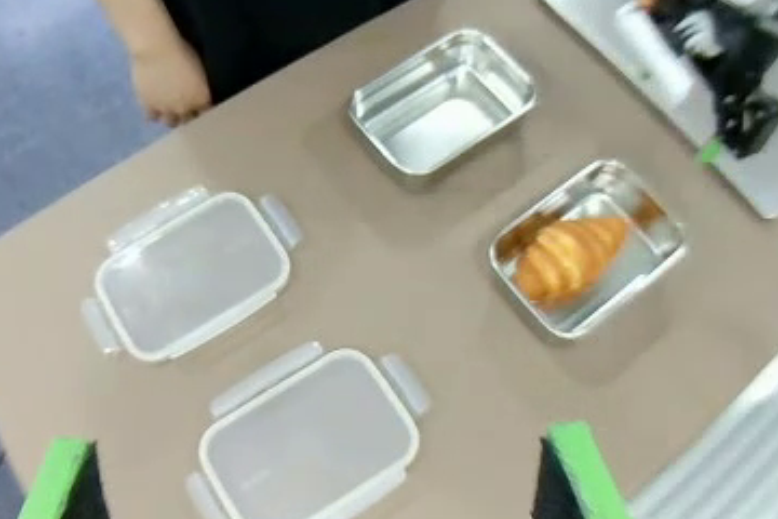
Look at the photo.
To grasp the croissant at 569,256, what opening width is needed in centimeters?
~7.6 cm
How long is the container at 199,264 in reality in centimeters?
~23.7 cm
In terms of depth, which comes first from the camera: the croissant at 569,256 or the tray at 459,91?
the croissant
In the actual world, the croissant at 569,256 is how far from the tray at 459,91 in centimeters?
~25.1 cm
